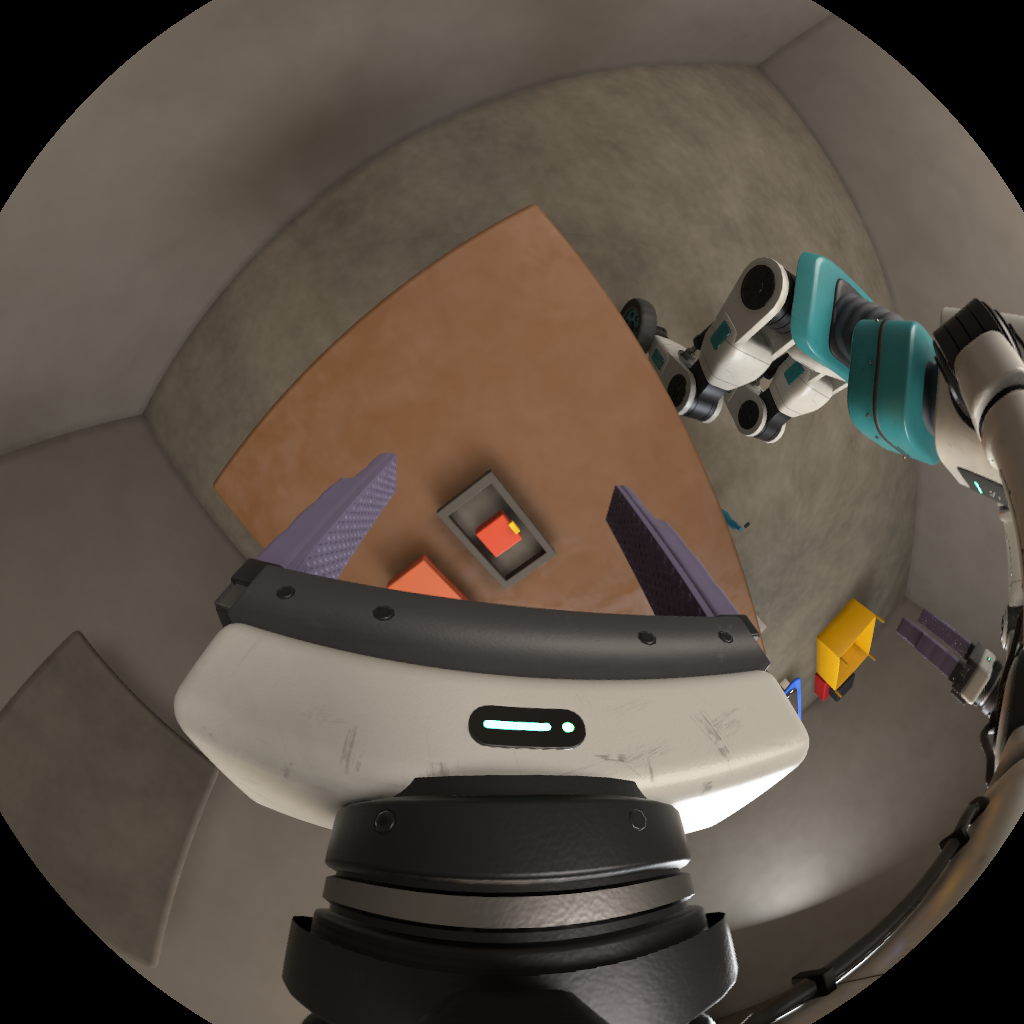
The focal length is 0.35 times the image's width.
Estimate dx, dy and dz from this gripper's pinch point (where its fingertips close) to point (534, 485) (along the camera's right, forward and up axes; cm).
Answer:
(2.8, 17.4, 1.4)

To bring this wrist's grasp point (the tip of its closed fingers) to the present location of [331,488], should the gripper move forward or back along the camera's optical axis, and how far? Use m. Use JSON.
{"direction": "back", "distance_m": 0.066}

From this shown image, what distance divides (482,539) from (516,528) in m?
0.038

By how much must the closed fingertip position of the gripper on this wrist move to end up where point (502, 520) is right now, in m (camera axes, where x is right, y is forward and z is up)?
(-0.006, 0.160, -0.023)

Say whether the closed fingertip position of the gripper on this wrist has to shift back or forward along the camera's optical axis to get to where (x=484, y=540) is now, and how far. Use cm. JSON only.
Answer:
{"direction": "forward", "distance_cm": 16.5}

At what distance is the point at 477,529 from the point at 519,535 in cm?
4.5

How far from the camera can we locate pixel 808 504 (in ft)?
4.689

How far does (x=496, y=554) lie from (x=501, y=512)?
0.046 metres

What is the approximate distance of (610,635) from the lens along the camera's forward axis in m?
0.074

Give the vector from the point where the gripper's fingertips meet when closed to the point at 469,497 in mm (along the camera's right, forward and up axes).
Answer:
(-39, 152, 0)

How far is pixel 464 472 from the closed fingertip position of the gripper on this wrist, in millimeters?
169

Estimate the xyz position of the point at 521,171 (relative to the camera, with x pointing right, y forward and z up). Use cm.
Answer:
(3.2, 82.7, 116.2)

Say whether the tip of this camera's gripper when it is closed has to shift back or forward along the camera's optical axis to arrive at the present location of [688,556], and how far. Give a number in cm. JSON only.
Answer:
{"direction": "back", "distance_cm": 7.1}

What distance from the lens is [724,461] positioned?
128.1 centimetres

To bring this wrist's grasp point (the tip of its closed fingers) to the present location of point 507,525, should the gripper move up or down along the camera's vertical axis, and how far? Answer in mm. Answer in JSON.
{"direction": "down", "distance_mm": 28}

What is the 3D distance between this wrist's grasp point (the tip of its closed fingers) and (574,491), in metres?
0.196

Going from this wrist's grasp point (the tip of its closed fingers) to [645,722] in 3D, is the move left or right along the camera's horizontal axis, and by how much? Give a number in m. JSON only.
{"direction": "right", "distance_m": 0.028}

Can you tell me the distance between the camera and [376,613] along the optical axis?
2.71 inches

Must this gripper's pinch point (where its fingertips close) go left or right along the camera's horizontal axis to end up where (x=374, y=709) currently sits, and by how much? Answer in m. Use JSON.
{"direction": "left", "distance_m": 0.018}

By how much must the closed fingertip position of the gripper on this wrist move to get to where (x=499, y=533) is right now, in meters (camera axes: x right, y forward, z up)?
(-0.009, 0.165, -0.037)
